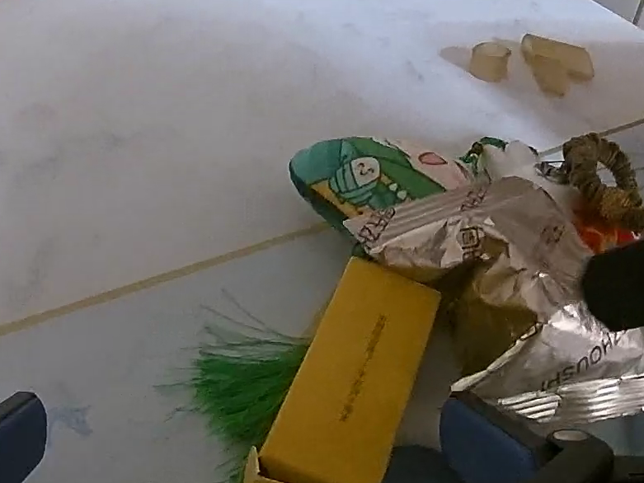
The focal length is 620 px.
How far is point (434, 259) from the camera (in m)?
0.17
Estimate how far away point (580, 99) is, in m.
0.36
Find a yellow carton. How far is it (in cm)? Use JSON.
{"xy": [317, 469], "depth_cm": 13.8}
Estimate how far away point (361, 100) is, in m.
0.32
